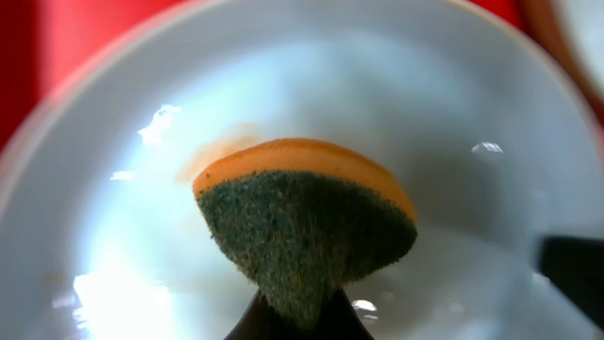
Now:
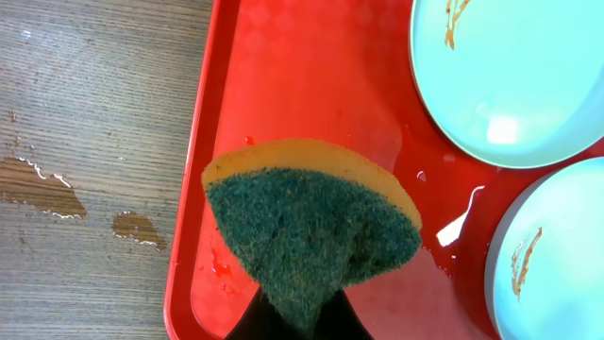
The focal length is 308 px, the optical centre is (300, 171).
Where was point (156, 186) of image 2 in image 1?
out of view
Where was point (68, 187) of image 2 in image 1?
out of view
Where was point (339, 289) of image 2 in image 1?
on the gripper
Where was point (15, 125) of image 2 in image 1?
out of view
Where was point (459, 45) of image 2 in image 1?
out of view
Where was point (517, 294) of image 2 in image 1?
out of view
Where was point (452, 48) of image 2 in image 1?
out of view
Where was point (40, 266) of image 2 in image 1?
out of view
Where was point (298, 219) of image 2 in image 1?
moved
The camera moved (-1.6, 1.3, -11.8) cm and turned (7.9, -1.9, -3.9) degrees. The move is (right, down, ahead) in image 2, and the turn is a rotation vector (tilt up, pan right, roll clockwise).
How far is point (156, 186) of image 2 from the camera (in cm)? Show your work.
Match in image 1: out of view, so can't triangulate
Depth ≈ 20.3 cm
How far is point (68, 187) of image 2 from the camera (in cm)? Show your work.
Match in image 1: out of view, so can't triangulate
Depth ≈ 19.5 cm
